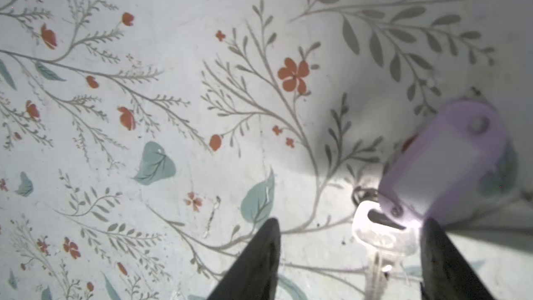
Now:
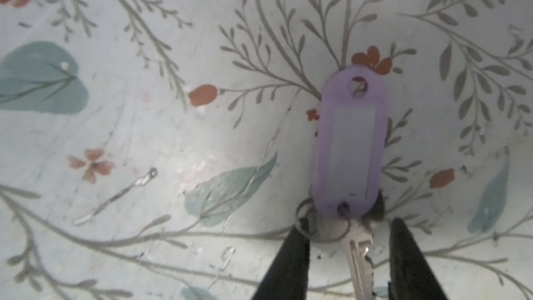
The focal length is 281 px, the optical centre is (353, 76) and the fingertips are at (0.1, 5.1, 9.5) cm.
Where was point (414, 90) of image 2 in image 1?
[337, 76]
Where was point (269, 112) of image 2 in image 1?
[252, 139]
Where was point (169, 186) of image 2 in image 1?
[229, 206]
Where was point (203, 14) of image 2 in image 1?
[191, 93]
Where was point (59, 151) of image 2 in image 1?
[179, 198]
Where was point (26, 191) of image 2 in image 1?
[179, 223]
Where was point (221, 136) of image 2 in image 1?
[236, 165]
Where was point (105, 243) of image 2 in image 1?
[220, 247]
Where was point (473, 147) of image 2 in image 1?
[429, 104]
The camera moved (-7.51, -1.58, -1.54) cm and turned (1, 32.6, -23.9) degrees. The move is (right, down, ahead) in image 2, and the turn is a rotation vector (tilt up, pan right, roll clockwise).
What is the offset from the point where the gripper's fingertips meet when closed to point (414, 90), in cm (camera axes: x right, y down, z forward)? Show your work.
Match in image 1: (337, 76)
Lens distortion: small
Corrected for the turn = (337, 76) rotated by (-1, -32.6, 23.9) degrees = (157, 35)
Parallax in x = 157 - 414 = -257 px
Pixels from centre = 157 - 353 = -196 px
Depth = (focal length · move right - pixels from centre · move ahead) / parallax = (281 · (-7.51) - (-196) · (-1.54)) / (-257) = (-2110.31 - 301.84) / (-257) = -2412.15 / (-257) = 9.4 cm
Right of the camera = (x - centre x) · depth / focal length = (414 - 353) · 9.4 / 281 = 2.0 cm
Down from the camera = (y - centre y) · depth / focal length = (90 - 76) · 9.4 / 281 = 0.5 cm
From the fingertips = (right, down, depth) - fingertips = (2.0, 0.5, 9.4) - (0.1, 5.1, 9.5) = (1.9, -4.6, -0.1) cm
If I closed now, would that point be between the fingertips? no
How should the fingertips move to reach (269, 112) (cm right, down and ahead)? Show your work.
Match in image 1: (252, 139)
Lens distortion: small
Corrected for the turn = (252, 139) rotated by (-1, -32.6, 23.9) degrees = (-42, 62)
Parallax in x = -42 - 269 = -311 px
Pixels from centre = -42 - 353 = -395 px
Depth = (focal length · move right - pixels from centre · move ahead) / parallax = (281 · (-7.51) - (-395) · (-1.54)) / (-311) = (-2110.31 - 608.3) / (-311) = -2718.61 / (-311) = 8.7 cm
Right of the camera = (x - centre x) · depth / focal length = (269 - 353) · 8.7 / 281 = -2.6 cm
Down from the camera = (y - centre y) · depth / focal length = (112 - 76) · 8.7 / 281 = 1.1 cm
From the fingertips = (right, down, depth) - fingertips = (-2.6, 1.1, 8.7) - (0.1, 5.1, 9.5) = (-2.7, -4.0, -0.8) cm
If I closed now, would that point be between the fingertips? no
